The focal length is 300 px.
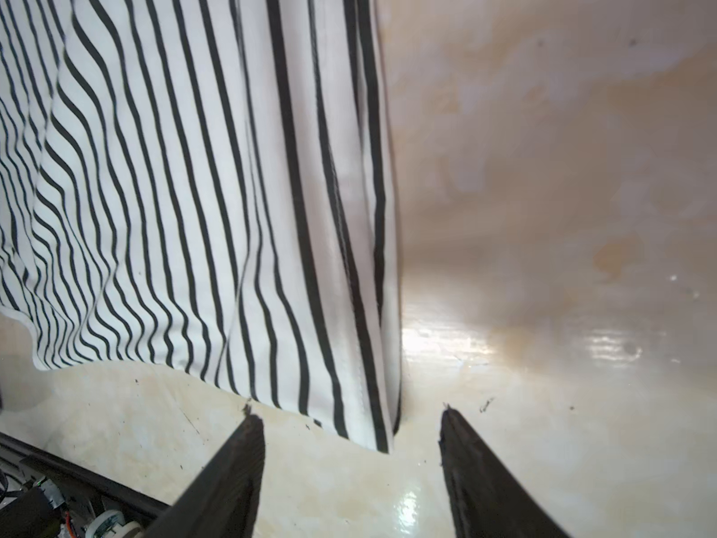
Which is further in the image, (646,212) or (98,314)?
(98,314)

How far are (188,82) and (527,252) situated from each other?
7.20 inches

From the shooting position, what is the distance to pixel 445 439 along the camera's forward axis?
0.309ft

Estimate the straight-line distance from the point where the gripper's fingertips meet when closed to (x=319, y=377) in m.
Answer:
0.072

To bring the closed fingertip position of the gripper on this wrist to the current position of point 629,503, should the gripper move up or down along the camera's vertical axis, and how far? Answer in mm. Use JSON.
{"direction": "down", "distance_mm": 38}

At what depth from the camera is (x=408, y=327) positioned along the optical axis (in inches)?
5.58

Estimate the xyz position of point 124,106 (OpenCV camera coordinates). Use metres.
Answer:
(-0.146, -0.095, 0.181)

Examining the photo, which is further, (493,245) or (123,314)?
(123,314)

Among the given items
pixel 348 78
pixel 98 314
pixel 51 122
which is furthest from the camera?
pixel 98 314

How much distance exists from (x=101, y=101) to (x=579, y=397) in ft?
0.990

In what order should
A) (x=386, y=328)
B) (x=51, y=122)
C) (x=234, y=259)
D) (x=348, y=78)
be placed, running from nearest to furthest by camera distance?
(x=348, y=78), (x=386, y=328), (x=234, y=259), (x=51, y=122)

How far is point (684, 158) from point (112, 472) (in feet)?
1.580

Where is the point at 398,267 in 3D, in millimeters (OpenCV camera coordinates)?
(18, -1, 136)

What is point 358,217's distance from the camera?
0.133m

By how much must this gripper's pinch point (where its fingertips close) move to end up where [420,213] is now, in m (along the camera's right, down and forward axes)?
(0.029, -0.069, 0.030)

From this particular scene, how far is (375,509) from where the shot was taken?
0.178 metres

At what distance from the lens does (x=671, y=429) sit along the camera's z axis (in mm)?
111

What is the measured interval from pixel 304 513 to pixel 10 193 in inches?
14.51

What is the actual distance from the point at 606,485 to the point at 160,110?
27.4 cm

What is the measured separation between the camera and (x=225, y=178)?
163 millimetres

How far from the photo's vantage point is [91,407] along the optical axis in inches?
11.97

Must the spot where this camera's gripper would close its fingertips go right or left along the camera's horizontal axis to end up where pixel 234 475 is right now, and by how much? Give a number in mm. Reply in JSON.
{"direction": "left", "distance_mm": 27}

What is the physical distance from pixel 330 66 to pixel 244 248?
0.098 m

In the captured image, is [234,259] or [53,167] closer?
[234,259]

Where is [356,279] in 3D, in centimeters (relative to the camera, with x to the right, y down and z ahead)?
(-0.1, 0.4, 14.0)

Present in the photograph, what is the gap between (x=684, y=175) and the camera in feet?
0.304

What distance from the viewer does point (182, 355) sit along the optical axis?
0.713 ft
